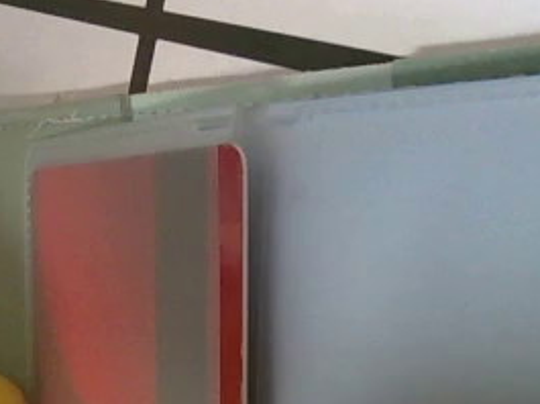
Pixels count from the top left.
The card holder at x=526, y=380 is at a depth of 7.7 cm.
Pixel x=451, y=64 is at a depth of 8.9 cm.
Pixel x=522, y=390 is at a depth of 7.7 cm.
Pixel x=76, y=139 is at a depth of 12.3 cm.
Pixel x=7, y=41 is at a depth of 14.4 cm.
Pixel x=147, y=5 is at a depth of 12.1 cm.
